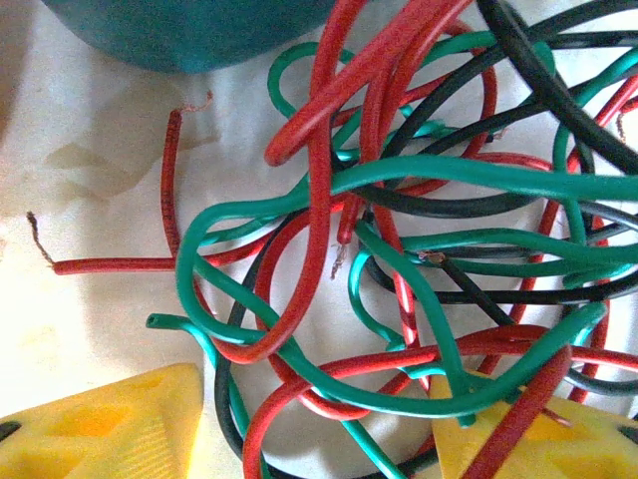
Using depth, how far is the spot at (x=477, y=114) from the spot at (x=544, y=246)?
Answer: 55 mm.
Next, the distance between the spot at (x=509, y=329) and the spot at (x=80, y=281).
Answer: 103 mm.
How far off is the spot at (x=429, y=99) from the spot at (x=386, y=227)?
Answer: 31 mm.
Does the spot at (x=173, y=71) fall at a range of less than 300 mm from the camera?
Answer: Yes.
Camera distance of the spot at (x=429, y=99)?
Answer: 85 mm.
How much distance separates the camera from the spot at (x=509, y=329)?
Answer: 84 mm.
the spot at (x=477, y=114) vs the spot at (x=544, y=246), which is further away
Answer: The spot at (x=477, y=114).
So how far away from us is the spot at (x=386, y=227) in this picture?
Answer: 79 mm.
